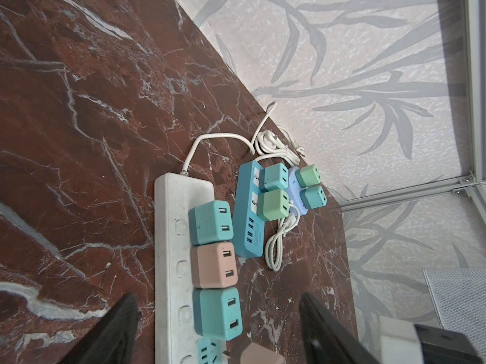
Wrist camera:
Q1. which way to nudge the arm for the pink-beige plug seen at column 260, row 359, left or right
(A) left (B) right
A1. (B)

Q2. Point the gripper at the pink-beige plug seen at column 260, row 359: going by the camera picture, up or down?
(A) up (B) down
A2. (B)

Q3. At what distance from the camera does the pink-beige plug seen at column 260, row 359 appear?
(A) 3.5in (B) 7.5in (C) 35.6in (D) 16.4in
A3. (B)

